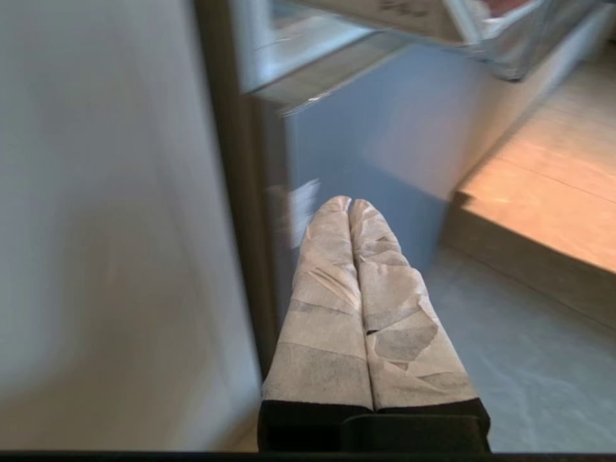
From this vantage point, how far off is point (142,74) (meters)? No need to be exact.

Around 0.37 meters.

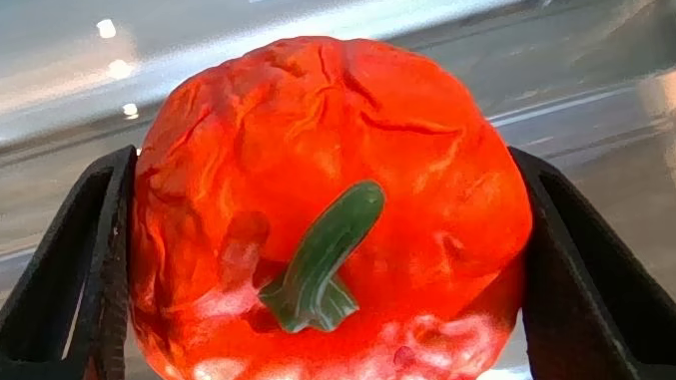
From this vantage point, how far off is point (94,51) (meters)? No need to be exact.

Around 0.35 meters.

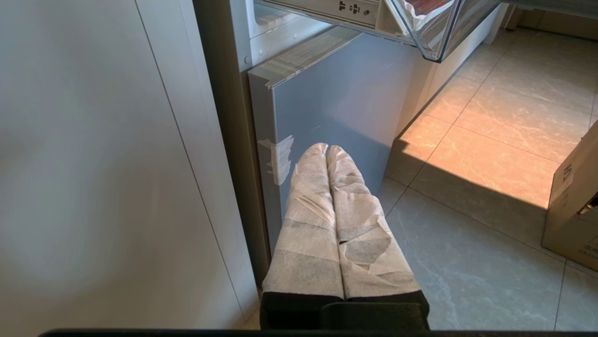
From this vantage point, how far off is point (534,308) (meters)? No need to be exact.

Around 0.99 meters.

